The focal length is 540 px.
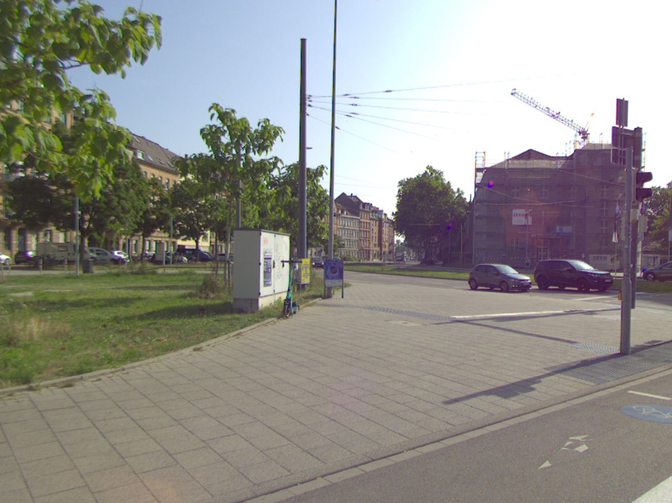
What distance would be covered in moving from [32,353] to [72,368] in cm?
91

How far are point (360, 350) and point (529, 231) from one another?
206 ft

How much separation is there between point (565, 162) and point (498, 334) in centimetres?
6472

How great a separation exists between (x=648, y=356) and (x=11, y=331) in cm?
961

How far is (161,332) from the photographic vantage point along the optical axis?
368 inches

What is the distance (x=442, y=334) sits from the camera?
1000 centimetres

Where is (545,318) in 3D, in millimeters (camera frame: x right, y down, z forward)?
(5153, 1594, 12823)

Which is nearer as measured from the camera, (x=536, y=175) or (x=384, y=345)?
(x=384, y=345)

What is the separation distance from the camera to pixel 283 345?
8.35 meters

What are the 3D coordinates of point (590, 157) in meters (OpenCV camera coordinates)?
(31.69, -11.30, 64.57)

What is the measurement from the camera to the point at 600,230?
6470cm

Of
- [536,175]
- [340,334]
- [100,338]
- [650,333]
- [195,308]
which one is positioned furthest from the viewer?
[536,175]

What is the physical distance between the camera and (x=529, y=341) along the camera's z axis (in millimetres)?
9291

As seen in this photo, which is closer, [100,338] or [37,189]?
[100,338]

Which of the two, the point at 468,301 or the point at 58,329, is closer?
the point at 58,329

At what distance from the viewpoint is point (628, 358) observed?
26.6ft

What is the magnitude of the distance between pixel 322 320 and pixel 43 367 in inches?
233

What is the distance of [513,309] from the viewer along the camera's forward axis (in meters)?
15.1

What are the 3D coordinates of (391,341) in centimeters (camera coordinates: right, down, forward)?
(94, 146, 902)

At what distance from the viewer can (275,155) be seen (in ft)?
55.3

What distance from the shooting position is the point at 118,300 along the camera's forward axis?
15.1 meters

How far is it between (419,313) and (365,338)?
13.7ft

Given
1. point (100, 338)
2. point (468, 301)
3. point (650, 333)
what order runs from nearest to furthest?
point (100, 338)
point (650, 333)
point (468, 301)
